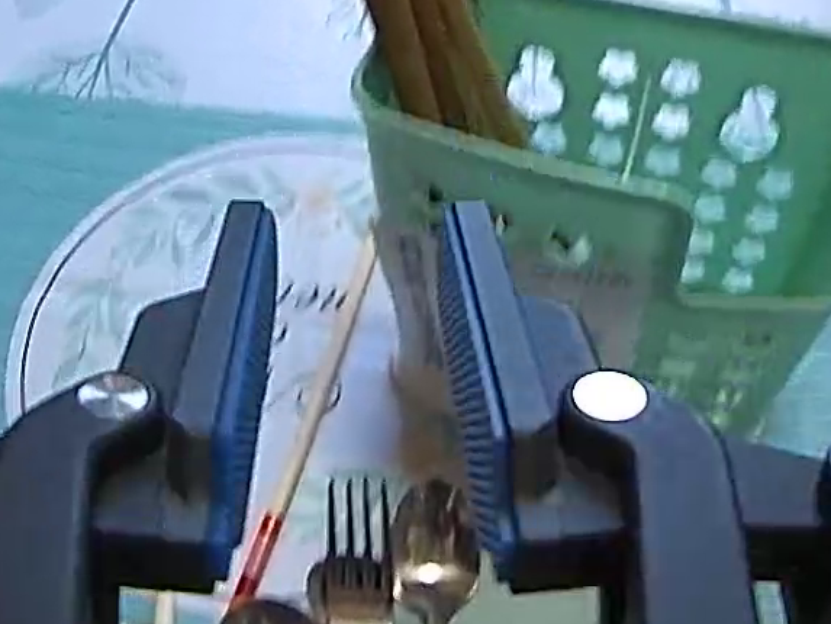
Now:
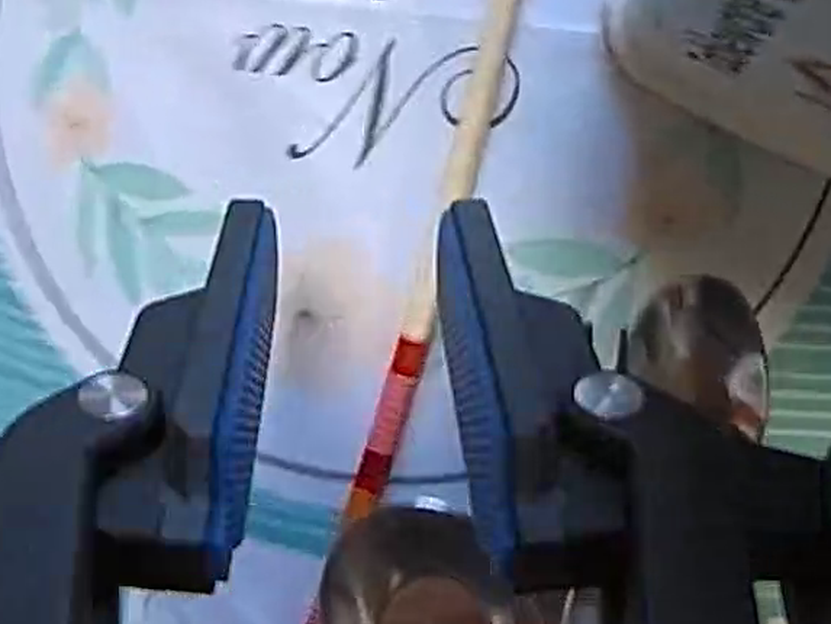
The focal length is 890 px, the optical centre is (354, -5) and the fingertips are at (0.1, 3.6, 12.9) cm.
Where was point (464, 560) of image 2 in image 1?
out of view
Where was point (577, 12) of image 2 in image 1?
[375, 357]
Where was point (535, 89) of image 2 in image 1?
[349, 395]
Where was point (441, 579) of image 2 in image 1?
out of view
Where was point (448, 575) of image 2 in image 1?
out of view
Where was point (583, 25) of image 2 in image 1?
[378, 364]
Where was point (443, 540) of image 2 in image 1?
out of view
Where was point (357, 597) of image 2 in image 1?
out of view
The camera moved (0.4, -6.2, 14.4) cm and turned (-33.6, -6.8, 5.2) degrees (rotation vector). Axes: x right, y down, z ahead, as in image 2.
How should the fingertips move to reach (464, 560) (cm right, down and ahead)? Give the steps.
Same point in image 1: out of view, so can't triangulate
Depth by eye ≈ 13.9 cm
Right of the camera ≈ 2.0 cm
Down from the camera ≈ 10.4 cm
Offset = (right, down, depth) - fingertips = (2.0, 10.4, 13.9) - (0.1, 3.6, 12.9) = (1.9, 6.8, 1.0) cm
Between the fingers? no
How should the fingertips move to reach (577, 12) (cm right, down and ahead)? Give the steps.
Same point in image 1: (375, 357)
Lens distortion: too large to triangulate
Depth by eye ≈ 17.4 cm
Right of the camera = (x - centre x) · depth / focal length = (577 - 354) · 17.4 / 890 = 4.4 cm
Down from the camera = (y - centre y) · depth / focal length = (12 - (-5)) · 17.4 / 890 = 0.3 cm
Offset = (right, down, depth) - fingertips = (4.4, 0.3, 17.4) - (0.1, 3.6, 12.9) = (4.3, -3.3, 4.5) cm
Between the fingers? no
